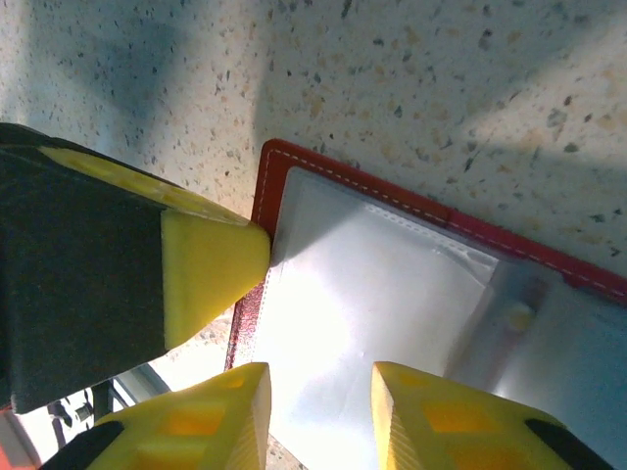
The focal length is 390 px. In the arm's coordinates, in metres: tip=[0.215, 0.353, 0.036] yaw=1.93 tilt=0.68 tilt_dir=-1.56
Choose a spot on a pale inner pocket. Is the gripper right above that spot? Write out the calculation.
Pale inner pocket: pixel (382, 284)
Spot straight below the gripper: (358, 350)
Error right in the picture ≈ 0.007 m
Error up in the picture ≈ 0.021 m
Picture right, in the arm's axes = (cos(yaw), sin(yaw)) = (cos(1.93), sin(1.93)) = (-0.352, 0.936)
Picture up, in the arm's axes = (-sin(yaw), cos(yaw)) = (-0.936, -0.352)
Move = error right * picture right + error up * picture up = 0.007 * (-0.352, 0.936) + 0.021 * (-0.936, -0.352) = (-0.022, -0.001) m
New position = tip + move = (0.215, 0.353) + (-0.022, -0.001) = (0.193, 0.352) m
Length of the move = sqrt((-0.022)^2 + (-0.001)^2) = 0.022 m
Lined up (within 0.02 m)? 0.022 >= 0.02, so no
